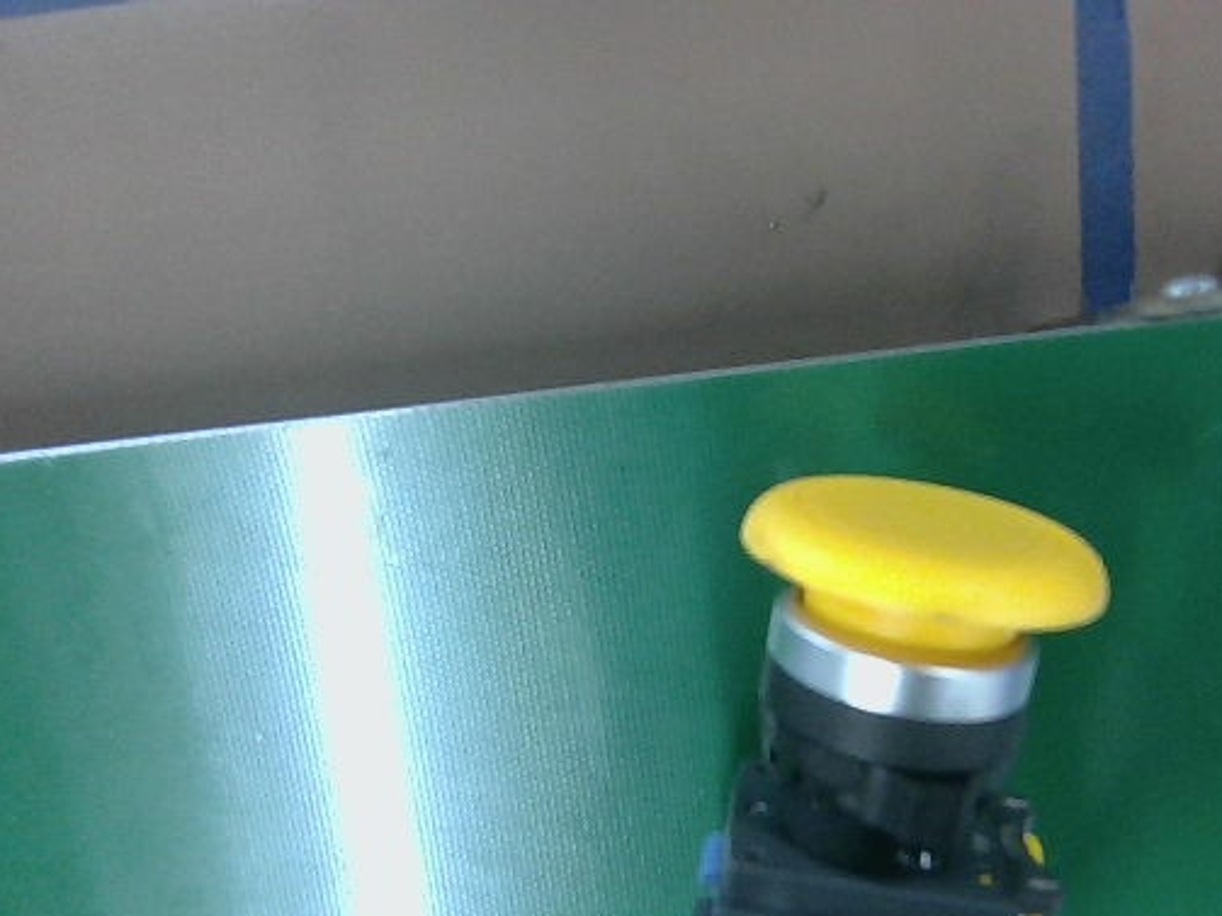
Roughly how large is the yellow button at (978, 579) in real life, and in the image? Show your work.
Physical size ≈ 4.3 cm
Opposite edges: (749, 550), (1105, 595)
Apparent size = √((1105 - 749)² + (595 - 550)²) = 359 px
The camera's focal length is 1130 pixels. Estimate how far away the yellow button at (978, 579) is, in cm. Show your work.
Distance = focal length × physical size / apparent size = 1130 × 4.3 / 359 = 13.5 cm
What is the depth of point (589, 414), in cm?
16.1
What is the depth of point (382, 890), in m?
0.178
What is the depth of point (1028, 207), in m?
0.220
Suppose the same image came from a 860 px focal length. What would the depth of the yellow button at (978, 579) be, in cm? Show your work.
Distance = focal length × physical size / apparent size = 860 × 4.3 / 359 = 10.3 cm
